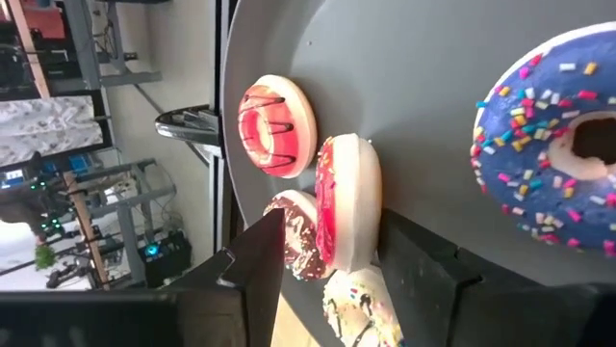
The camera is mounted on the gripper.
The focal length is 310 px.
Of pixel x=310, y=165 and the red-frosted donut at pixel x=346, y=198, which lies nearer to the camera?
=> The red-frosted donut at pixel x=346, y=198.
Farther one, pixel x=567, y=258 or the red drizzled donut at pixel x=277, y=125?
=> The red drizzled donut at pixel x=277, y=125.
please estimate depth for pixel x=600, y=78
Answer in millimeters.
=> 59 millimetres.
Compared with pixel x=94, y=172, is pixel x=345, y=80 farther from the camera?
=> No.
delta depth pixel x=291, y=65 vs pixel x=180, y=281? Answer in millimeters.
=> 82 millimetres.
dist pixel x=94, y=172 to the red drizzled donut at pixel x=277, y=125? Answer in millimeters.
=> 3885 millimetres.
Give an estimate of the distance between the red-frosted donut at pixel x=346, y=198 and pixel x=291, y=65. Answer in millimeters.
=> 73 millimetres.
